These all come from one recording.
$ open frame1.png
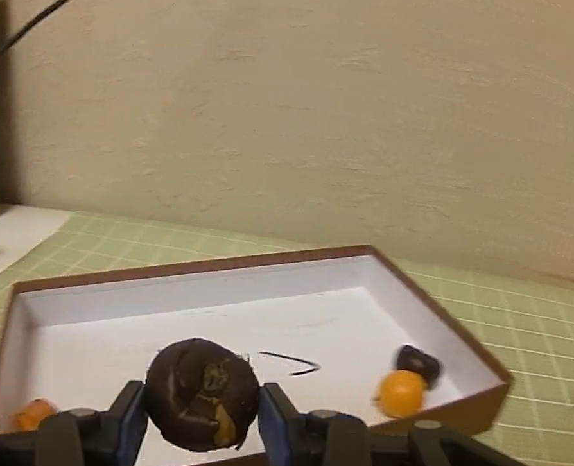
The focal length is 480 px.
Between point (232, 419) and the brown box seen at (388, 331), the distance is 12in.
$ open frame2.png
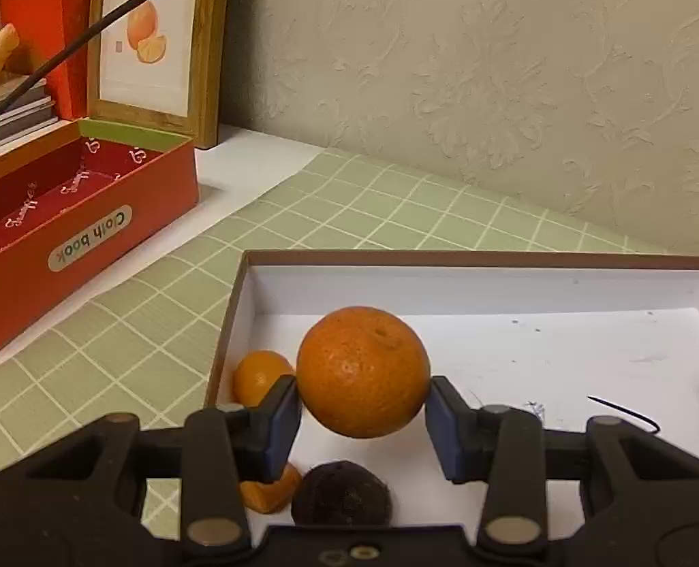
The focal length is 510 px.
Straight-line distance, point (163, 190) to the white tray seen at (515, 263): 10in.
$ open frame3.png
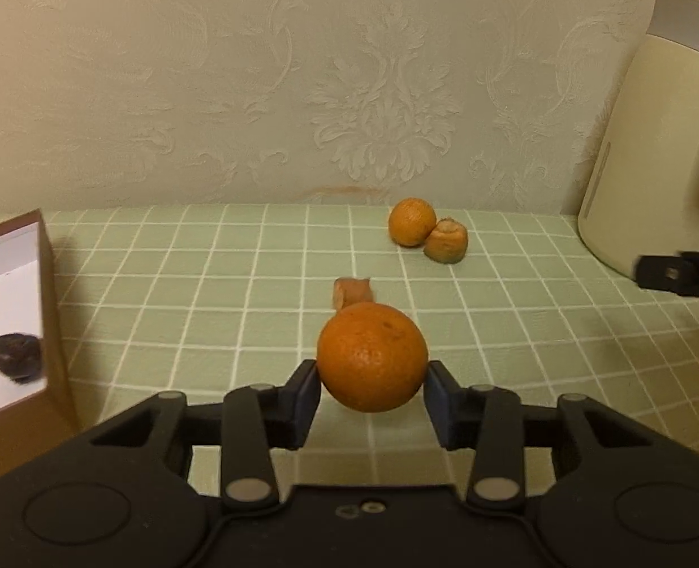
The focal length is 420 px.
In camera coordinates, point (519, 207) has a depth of 17in.
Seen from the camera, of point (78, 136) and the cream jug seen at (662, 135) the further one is point (78, 136).
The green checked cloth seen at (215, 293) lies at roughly 11in from the camera.
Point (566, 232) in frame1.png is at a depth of 20in.
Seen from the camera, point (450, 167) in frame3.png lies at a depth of 15in.
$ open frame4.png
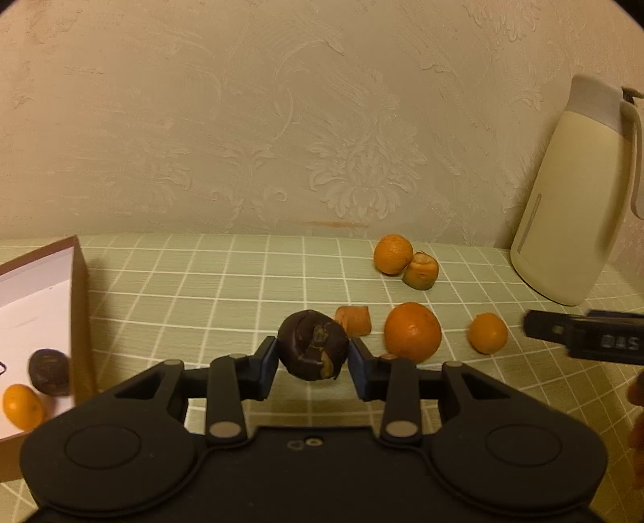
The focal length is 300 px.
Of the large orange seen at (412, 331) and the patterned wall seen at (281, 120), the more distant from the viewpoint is the patterned wall.
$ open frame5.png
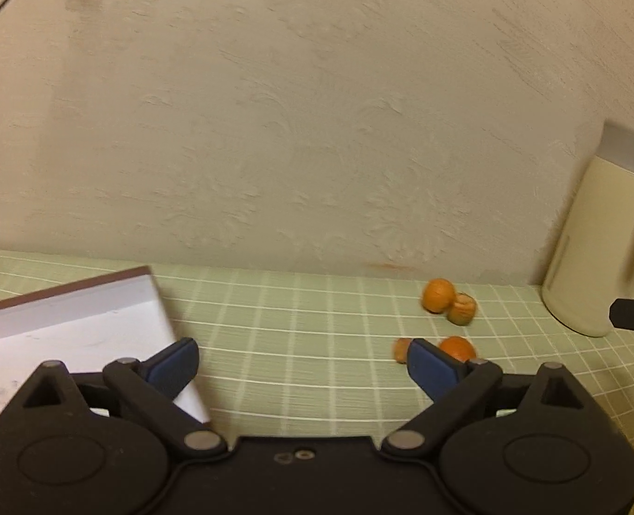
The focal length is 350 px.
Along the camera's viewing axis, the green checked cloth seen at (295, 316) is 14in out.
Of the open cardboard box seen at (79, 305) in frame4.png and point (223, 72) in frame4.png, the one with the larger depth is point (223, 72) in frame4.png.
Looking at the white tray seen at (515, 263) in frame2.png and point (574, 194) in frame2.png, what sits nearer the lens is the white tray seen at (515, 263) in frame2.png.
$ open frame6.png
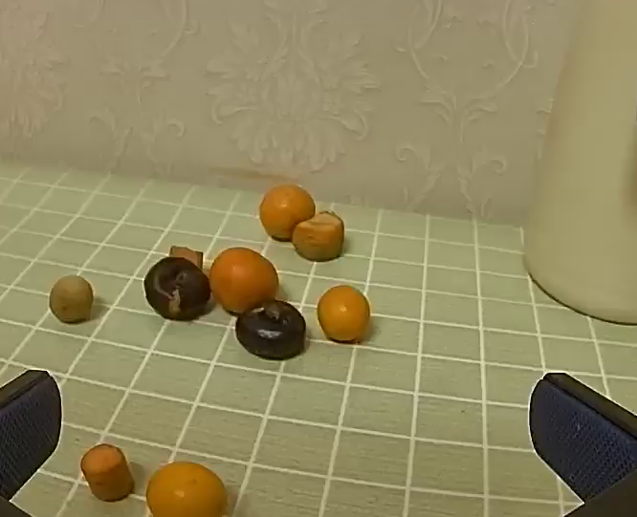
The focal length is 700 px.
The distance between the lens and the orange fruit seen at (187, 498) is 11in.
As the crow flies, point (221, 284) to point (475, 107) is 10in.
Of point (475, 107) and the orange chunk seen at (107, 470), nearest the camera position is the orange chunk seen at (107, 470).
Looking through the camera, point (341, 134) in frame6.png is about 22in away.
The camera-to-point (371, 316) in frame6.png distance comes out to 17in.
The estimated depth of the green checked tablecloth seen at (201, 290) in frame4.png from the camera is 10in.
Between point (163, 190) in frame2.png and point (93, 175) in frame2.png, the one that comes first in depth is point (163, 190) in frame2.png.
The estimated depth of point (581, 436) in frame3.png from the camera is 3in.
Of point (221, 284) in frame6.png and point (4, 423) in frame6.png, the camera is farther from point (221, 284) in frame6.png.
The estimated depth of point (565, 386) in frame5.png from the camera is 3in.
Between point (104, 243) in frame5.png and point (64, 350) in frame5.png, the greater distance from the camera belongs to point (104, 243) in frame5.png.
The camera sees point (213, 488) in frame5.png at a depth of 2in.
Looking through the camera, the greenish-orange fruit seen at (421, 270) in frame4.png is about 10in away.
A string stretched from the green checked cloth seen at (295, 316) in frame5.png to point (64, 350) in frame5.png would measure 10in.
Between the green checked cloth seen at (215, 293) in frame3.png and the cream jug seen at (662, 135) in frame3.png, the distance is 14in.
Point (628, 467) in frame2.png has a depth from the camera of 3in.
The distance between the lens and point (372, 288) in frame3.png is 12in.
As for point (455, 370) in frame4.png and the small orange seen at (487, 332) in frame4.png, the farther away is the small orange seen at (487, 332) in frame4.png.
